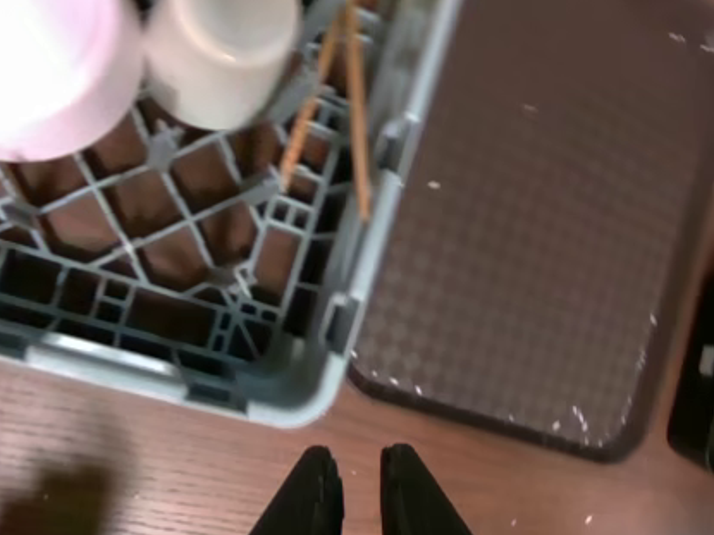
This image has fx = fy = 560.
**Question:** Determine whether the spot at pixel (362, 360) is located at a distance greater than 7 inches from the camera. Reply YES or NO.
**Answer:** YES

**Question:** The spot at pixel (517, 59) further away than the spot at pixel (312, 248)? Reply YES or NO.
**Answer:** YES

**Question:** The spot at pixel (673, 504) or the spot at pixel (86, 21), farther from camera?
**Answer:** the spot at pixel (673, 504)

**Question:** Checking: how far is the spot at pixel (193, 33) from my camera right now? No need to be exact.
**Answer:** roughly 9 inches

**Question:** Quick one: depth of the spot at pixel (585, 104)? No need to be exact.
**Answer:** roughly 18 inches

**Question:** For the log: distance between the spot at pixel (517, 59) and the spot at pixel (362, 360)? No need to be exact.
**Answer:** roughly 10 inches

